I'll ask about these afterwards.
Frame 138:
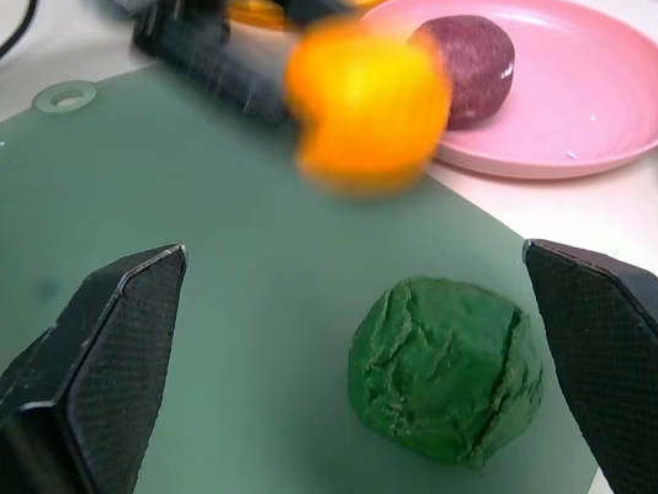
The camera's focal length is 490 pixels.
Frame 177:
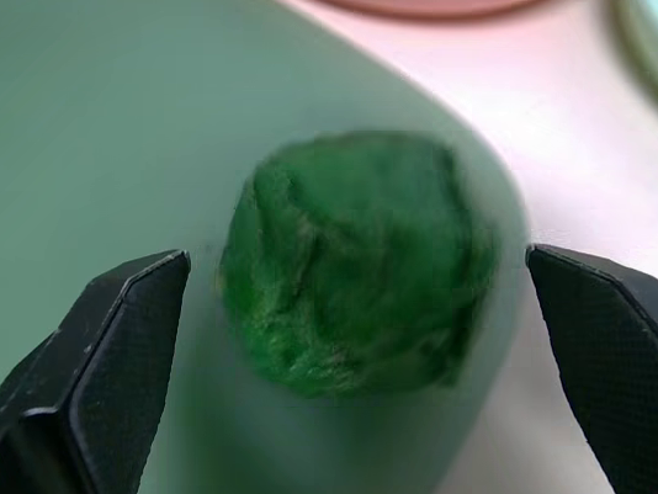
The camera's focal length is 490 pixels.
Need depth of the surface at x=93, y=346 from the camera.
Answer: ~2.5 inches
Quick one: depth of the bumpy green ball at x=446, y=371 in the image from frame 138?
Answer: ~5.7 inches
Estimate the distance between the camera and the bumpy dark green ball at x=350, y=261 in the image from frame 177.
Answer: ~3.5 inches
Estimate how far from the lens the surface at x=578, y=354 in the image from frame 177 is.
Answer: ~3.4 inches
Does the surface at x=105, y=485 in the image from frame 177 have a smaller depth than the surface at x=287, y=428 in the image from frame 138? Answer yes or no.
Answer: yes
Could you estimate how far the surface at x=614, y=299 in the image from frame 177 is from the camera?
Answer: ~3.0 inches
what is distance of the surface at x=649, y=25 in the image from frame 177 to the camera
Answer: ~7.2 inches
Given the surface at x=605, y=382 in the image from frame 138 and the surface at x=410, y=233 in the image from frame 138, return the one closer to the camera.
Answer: the surface at x=605, y=382 in the image from frame 138
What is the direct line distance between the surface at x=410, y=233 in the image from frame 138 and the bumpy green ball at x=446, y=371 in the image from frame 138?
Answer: ~3.5 inches
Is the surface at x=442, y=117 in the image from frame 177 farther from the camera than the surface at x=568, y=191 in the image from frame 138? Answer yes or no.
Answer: no
